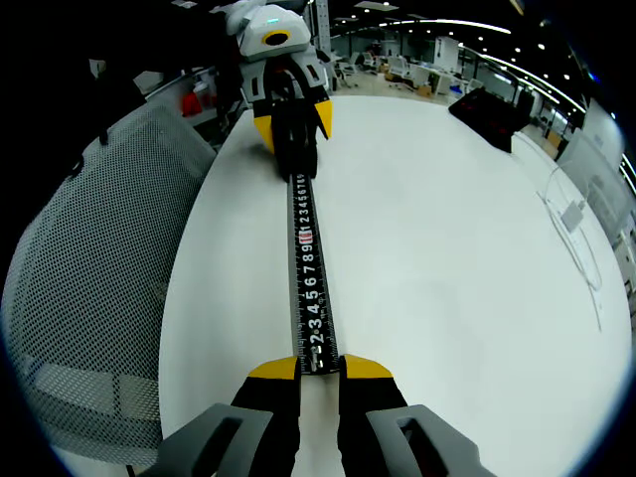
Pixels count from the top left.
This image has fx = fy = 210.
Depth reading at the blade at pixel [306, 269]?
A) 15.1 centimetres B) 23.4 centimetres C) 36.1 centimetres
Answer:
A)
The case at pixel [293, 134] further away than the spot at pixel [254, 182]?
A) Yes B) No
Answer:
B)
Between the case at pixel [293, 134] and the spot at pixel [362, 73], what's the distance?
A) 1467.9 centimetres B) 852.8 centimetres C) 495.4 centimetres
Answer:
C)
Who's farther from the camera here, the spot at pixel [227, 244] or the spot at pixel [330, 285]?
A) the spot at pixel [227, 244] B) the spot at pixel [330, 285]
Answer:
A)
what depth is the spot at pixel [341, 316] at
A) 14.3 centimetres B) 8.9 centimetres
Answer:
A)
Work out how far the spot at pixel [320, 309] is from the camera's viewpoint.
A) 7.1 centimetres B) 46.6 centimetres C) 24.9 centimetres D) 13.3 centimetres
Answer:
D)
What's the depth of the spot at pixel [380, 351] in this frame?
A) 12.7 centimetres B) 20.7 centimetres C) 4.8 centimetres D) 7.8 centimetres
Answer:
A)
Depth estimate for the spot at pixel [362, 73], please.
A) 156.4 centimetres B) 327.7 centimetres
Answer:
B)
